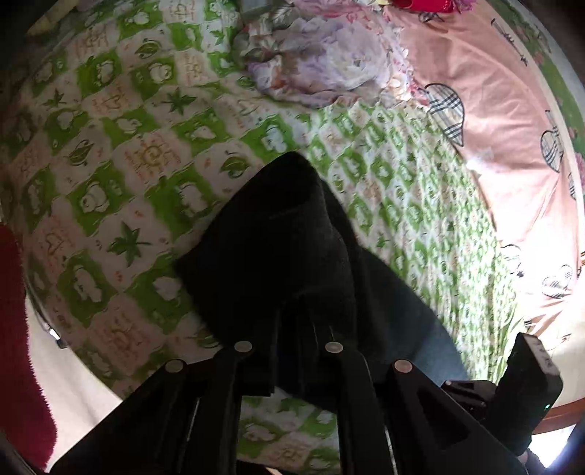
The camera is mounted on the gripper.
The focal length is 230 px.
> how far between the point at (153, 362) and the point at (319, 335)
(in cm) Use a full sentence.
The estimated distance from the point at (319, 335) to the point at (153, 362) is 10.8 cm.
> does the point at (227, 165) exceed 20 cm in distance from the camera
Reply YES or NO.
NO.
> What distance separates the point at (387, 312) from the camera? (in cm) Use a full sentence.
The camera is separated from the point at (387, 312) by 20.1 cm.
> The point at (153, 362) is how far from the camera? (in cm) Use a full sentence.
The camera is separated from the point at (153, 362) by 10.9 cm.
